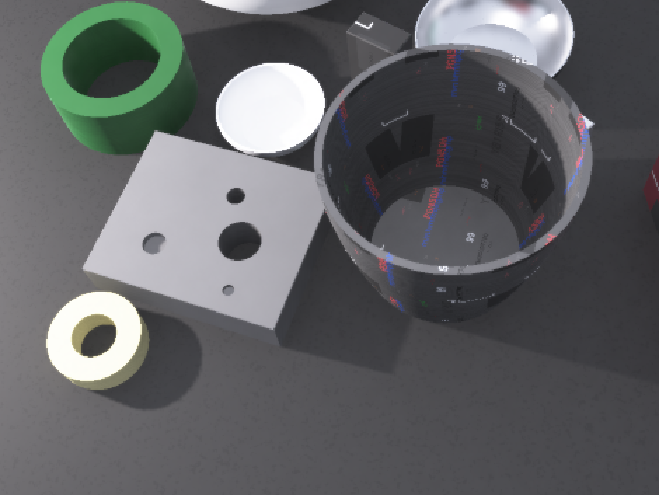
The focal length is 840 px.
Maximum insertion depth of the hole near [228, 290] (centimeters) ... 0.3 cm
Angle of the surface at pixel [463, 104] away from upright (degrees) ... 10°
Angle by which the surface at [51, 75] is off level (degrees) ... 0°
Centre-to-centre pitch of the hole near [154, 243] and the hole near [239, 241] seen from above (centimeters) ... 6.0 cm
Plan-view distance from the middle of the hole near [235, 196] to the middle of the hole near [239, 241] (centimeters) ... 3.6 cm
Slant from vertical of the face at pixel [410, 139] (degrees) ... 13°
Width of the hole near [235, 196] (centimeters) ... 1.4 cm
